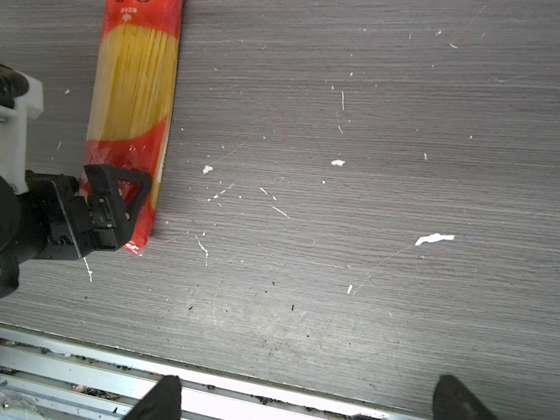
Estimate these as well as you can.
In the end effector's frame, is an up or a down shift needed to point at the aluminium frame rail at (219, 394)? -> Down.
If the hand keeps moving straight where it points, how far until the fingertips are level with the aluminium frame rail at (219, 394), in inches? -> Roughly 6.1 in.
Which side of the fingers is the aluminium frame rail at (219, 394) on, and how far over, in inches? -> Left 4.0 in.
